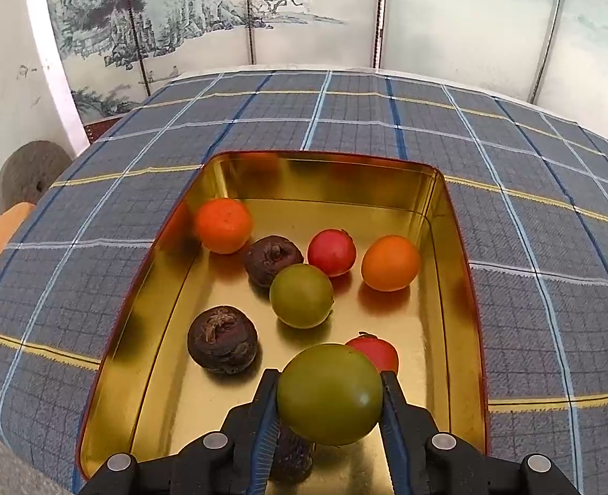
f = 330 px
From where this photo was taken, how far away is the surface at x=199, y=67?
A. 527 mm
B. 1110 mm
B.
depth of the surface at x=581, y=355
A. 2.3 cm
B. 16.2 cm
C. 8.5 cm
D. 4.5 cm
B.
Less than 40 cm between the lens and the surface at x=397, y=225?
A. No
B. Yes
B.
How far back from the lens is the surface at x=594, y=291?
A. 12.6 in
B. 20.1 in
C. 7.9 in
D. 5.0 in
C.
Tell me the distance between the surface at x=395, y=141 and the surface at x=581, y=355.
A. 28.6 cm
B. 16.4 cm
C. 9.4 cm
A.
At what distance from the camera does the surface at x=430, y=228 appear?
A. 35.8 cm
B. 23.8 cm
B.
